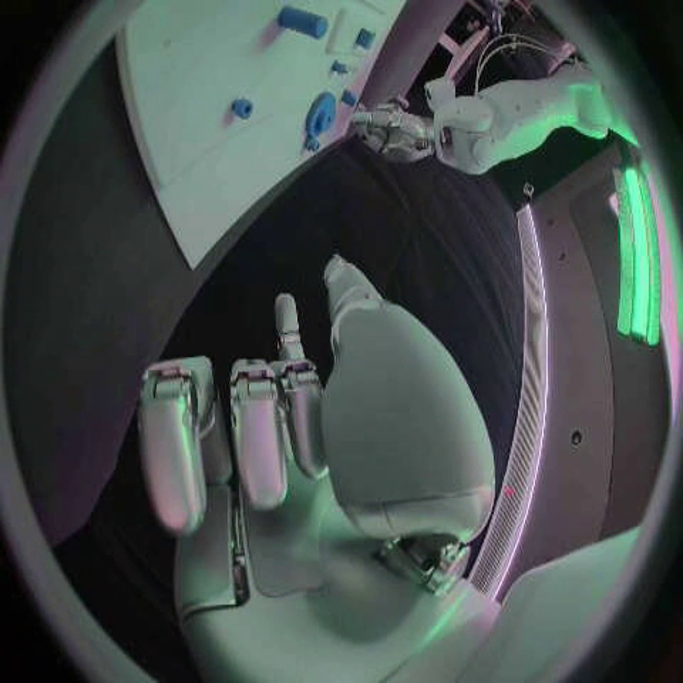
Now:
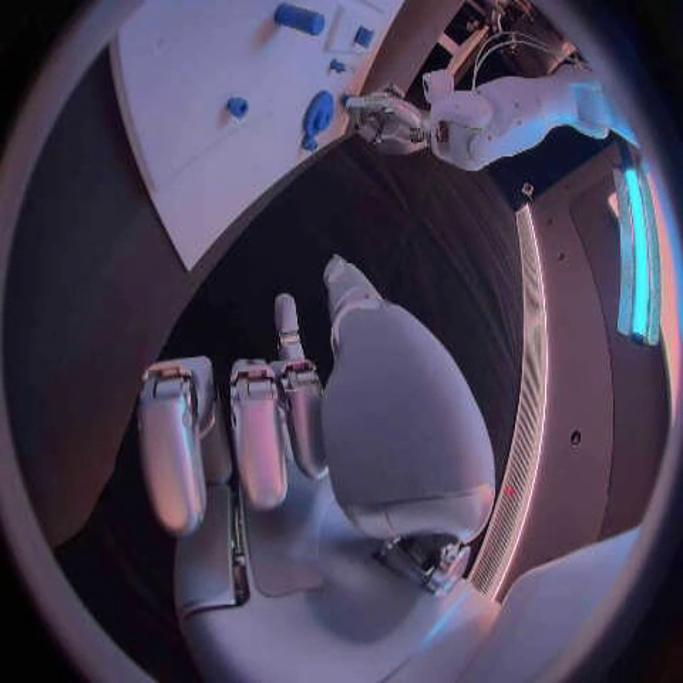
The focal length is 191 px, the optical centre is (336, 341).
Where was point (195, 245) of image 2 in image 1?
[199, 244]
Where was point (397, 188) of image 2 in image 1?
[398, 189]
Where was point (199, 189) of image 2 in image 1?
[203, 189]
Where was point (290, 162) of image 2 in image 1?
[293, 163]
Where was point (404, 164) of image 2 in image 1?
[408, 168]
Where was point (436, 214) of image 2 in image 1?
[436, 214]
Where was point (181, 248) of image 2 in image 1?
[185, 246]
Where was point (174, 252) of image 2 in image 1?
[178, 251]
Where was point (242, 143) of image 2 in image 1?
[246, 143]
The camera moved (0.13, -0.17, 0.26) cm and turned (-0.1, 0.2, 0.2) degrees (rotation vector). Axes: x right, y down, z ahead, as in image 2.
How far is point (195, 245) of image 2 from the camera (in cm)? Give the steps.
In image 1: (199, 244)
Lens distortion: too large to triangulate
Depth ~ 17.3 cm
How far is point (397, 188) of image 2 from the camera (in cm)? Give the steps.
In image 1: (398, 189)
Lens distortion: too large to triangulate
Depth ~ 82.9 cm
